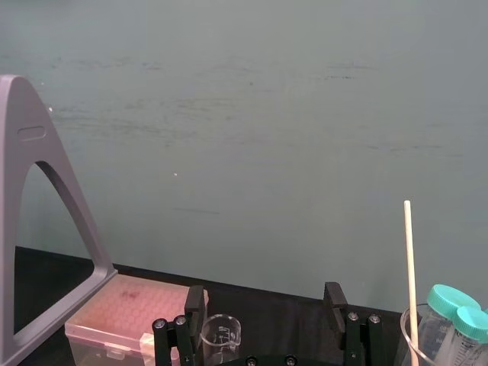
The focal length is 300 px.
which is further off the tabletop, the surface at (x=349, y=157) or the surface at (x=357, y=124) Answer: surface at (x=357, y=124)
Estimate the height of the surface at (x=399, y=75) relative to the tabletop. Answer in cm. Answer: 28.5
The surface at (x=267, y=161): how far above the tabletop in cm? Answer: 10.8
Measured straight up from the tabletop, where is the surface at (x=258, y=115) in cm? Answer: 20.2
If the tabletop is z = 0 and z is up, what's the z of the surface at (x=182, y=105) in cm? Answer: 21.5
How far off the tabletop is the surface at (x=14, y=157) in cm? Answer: 20.2
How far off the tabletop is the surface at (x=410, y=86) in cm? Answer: 26.6
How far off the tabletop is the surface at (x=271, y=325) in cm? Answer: 0.0
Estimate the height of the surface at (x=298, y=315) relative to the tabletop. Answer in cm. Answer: 0.0
